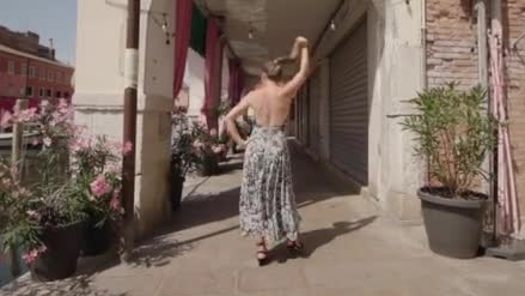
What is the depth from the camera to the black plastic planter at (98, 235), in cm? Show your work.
Edges: (95, 218), (95, 255)
Actual span across the line of sight ≈ 33.6 cm
Span in pixels = 255 - 218 = 37 px
Focal length ≈ 340 px
Depth = focal length × actual span / span in pixels = 340 × 33.6 / 37 = 308.8 cm
